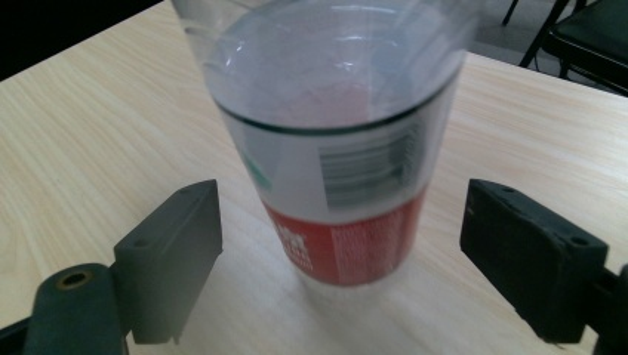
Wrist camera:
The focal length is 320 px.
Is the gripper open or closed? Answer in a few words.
Open, fingers apart.
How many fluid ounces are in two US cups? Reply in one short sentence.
Two US cups make 16 US fluid ounces.
Depth estimate for the table @ (x=91, y=124), please. A rough figure will do. Reply in plain English.
The camera is separated from the table @ (x=91, y=124) by 270 millimeters.
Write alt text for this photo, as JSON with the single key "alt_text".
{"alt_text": "A clear plastic container with a red and white label on a light wooden table, with black gripper fingers on either side."}
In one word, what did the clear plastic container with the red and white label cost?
Unknown
